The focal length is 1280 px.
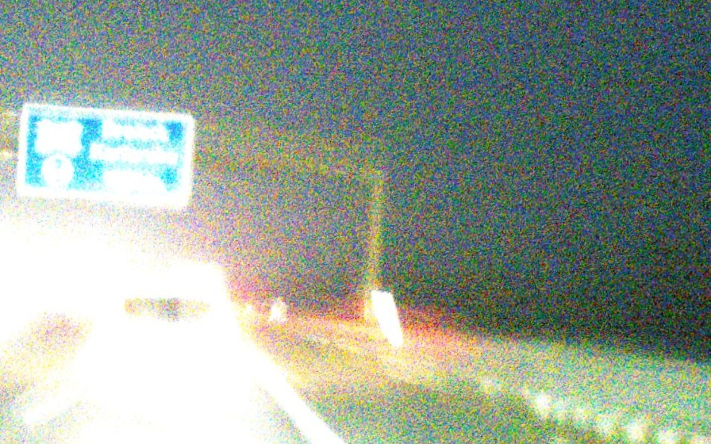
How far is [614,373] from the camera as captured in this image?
618 inches

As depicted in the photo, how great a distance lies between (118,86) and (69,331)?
1272 inches

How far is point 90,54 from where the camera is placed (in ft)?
148

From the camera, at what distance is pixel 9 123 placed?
4489cm

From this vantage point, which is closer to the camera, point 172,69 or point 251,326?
point 251,326

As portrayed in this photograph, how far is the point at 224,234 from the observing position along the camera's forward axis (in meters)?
46.2

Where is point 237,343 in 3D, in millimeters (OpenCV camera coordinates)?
(-1357, 1338, 14723)

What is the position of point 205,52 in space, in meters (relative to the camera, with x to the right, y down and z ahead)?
(-5.35, -5.73, 45.60)

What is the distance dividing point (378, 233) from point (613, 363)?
101ft

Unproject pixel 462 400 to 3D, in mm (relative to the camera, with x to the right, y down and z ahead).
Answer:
(1802, 2902, 21927)

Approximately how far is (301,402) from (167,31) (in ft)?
90.1

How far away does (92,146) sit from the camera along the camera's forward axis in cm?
4541

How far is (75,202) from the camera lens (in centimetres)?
4526

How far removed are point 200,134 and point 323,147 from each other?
452 cm

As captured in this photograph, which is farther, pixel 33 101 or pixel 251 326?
pixel 33 101

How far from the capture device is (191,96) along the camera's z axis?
4592 centimetres

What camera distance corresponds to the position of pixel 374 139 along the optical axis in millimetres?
46856

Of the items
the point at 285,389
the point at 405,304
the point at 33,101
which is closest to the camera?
the point at 285,389

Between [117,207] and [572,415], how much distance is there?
100 ft

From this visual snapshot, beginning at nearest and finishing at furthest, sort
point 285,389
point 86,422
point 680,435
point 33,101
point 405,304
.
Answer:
point 86,422 → point 680,435 → point 285,389 → point 405,304 → point 33,101

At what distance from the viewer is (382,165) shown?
46832 mm

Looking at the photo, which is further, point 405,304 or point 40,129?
point 40,129

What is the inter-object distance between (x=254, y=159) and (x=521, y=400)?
2754cm
